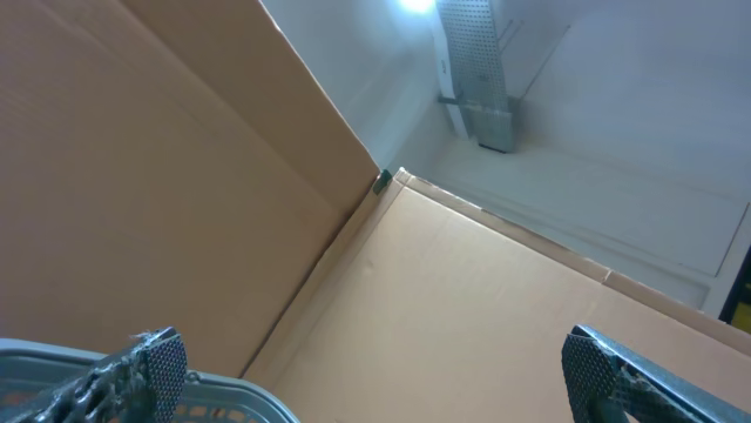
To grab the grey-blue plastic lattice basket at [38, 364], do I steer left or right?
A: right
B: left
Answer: B
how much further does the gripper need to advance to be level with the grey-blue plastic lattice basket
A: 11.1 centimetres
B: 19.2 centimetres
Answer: B
